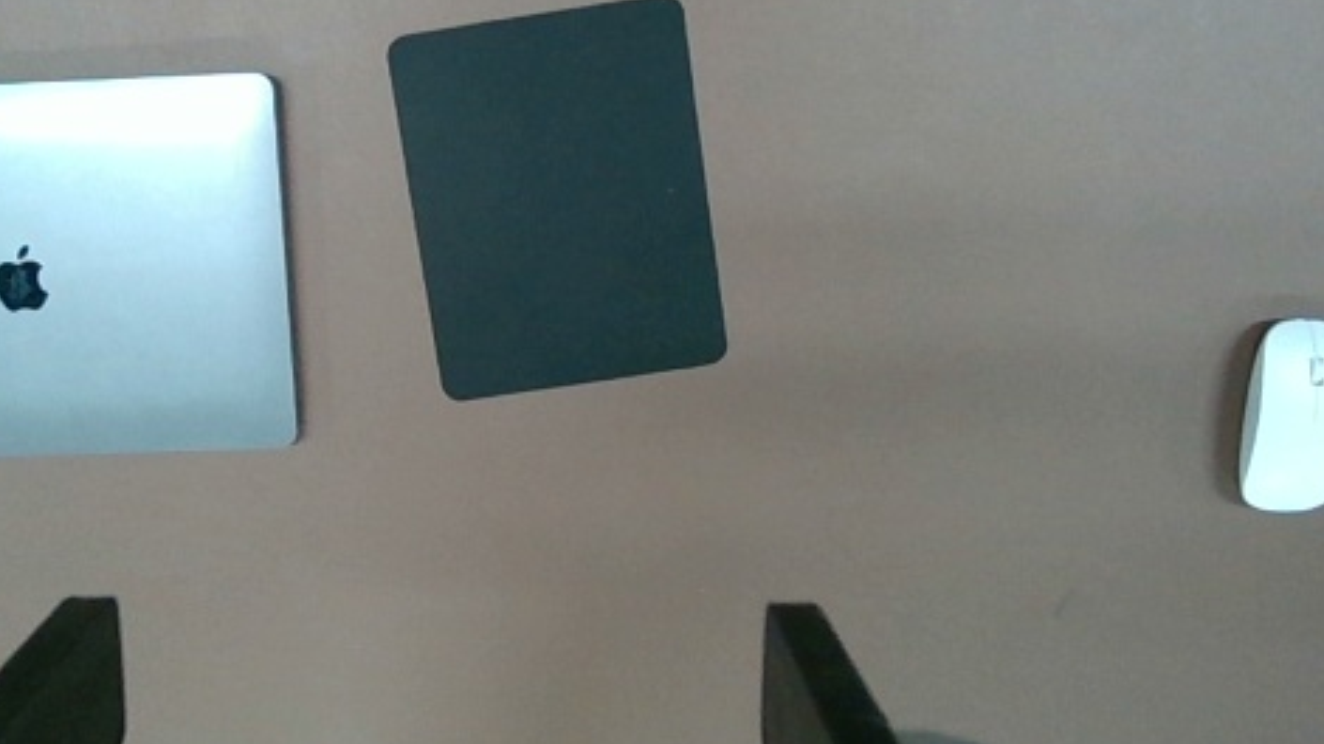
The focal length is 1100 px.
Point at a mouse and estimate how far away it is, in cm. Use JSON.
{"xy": [1305, 390], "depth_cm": 60.2}
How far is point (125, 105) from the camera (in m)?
0.60
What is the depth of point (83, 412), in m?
0.62
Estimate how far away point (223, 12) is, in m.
0.60
